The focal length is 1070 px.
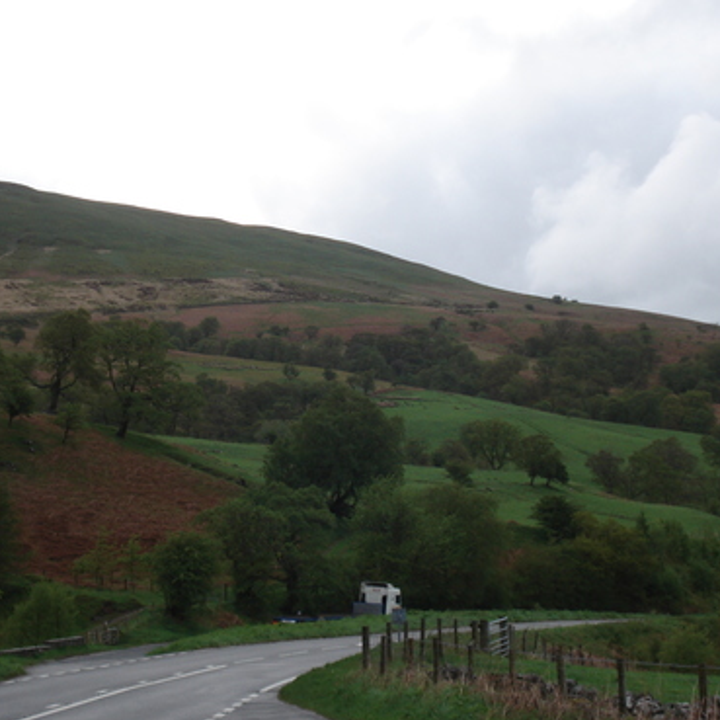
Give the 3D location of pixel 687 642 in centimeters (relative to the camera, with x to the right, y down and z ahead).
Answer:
(1564, 1351, 5063)

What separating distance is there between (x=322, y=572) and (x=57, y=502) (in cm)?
2053

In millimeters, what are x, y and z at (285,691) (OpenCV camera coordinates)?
(-1852, 8283, 26321)

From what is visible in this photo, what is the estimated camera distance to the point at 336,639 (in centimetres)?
5616

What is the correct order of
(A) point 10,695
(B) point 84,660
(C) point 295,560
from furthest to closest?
(C) point 295,560, (B) point 84,660, (A) point 10,695

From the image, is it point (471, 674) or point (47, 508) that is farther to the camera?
point (47, 508)

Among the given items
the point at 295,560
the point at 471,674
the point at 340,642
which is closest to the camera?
the point at 471,674

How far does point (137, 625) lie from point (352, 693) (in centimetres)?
3859

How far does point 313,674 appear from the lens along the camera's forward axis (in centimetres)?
2936

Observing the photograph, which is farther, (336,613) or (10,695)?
(336,613)

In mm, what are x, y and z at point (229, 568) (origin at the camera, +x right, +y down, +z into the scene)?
(-8633, 13793, 69914)

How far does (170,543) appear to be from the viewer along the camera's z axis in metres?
58.8

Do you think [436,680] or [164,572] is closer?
[436,680]

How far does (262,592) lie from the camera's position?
70.6 metres

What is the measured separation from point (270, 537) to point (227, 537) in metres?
2.81

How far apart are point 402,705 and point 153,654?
30.7 metres

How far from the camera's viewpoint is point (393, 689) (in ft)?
66.8

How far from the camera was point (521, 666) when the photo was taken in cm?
2738

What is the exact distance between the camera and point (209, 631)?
196ft

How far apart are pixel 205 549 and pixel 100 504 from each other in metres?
21.3

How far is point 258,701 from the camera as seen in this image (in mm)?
24361

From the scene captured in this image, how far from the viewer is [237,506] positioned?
6868cm

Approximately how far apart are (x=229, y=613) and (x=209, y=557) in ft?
29.9
